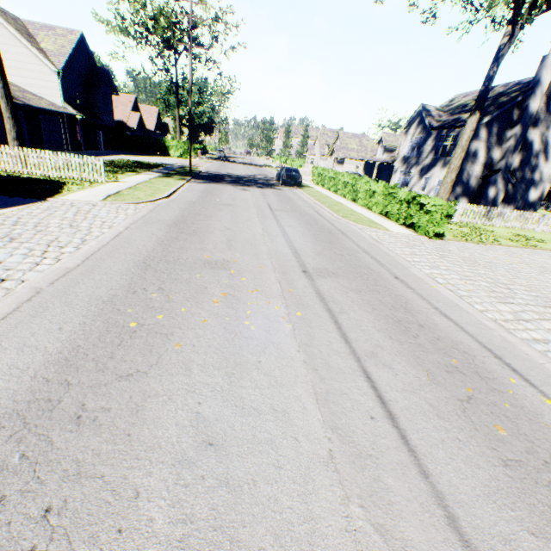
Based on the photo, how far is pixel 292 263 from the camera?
307 inches

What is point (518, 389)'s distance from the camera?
418 cm

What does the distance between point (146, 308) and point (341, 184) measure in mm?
21722

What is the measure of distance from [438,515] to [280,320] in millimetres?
3199

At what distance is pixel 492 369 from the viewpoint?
178 inches

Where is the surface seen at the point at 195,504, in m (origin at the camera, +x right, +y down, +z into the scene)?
(-0.68, 1.93, 2.32)

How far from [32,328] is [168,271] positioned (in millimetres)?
2651

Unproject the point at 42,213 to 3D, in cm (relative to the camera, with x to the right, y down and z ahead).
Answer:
(-736, -195, 871)

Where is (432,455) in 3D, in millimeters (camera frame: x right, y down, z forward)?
(1725, 1971, 3025)

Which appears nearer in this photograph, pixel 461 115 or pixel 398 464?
pixel 398 464

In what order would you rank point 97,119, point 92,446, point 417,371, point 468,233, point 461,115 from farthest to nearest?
1. point 97,119
2. point 461,115
3. point 468,233
4. point 417,371
5. point 92,446

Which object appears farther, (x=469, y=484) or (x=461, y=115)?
(x=461, y=115)

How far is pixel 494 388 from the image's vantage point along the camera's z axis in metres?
4.12

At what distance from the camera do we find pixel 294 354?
13.9ft

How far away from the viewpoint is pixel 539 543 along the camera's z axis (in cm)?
240

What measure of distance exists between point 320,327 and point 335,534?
301 cm

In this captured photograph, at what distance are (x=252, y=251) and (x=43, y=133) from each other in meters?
28.1

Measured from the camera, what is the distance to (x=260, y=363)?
3.95 meters

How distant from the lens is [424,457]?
2.98m

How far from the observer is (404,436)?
3184 mm

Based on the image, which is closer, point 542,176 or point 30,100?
point 30,100

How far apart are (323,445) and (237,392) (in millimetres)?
1161

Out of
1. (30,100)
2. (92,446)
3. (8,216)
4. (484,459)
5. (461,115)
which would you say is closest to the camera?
(92,446)
